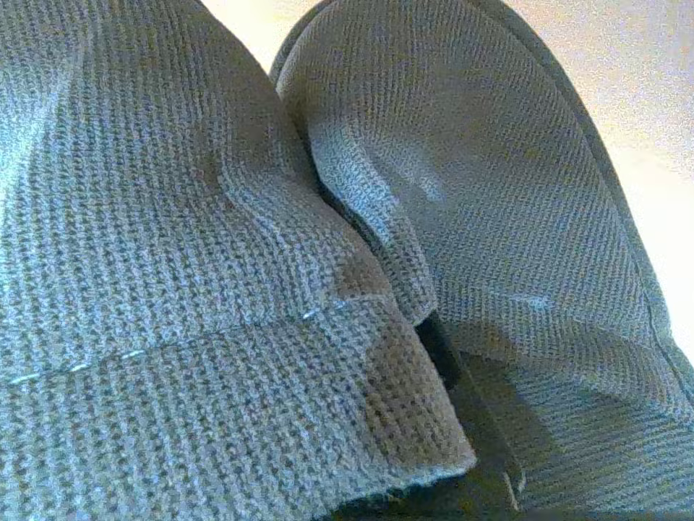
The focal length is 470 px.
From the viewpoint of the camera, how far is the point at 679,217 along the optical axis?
0.26 metres

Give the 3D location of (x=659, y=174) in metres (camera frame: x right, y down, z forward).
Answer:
(0.168, -0.047, 0.259)

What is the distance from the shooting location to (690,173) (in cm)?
25.7

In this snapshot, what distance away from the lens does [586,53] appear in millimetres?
264

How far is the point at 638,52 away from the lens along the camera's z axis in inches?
10.27

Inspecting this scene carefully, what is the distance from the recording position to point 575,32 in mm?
264

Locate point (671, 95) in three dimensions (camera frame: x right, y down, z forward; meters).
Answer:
(0.175, -0.089, 0.259)

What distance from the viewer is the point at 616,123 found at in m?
0.26

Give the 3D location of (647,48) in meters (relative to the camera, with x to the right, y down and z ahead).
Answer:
(0.163, -0.115, 0.261)

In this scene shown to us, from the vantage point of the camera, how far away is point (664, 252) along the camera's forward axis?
25.9 centimetres

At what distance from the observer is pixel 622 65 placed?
26.2 cm

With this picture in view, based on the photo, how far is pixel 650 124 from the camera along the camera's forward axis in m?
0.26
